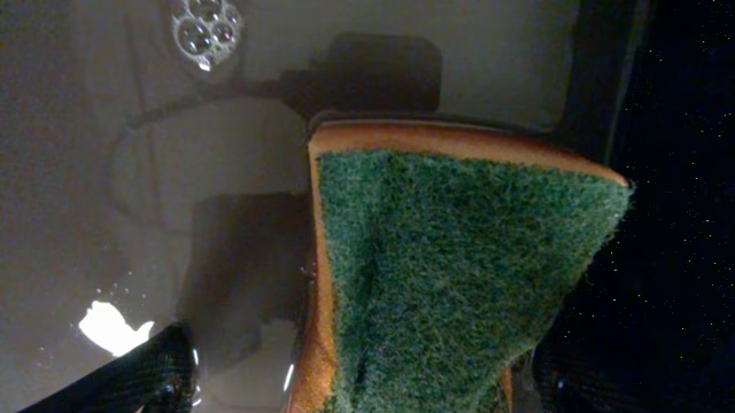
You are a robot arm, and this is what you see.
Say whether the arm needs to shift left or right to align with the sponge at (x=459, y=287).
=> right
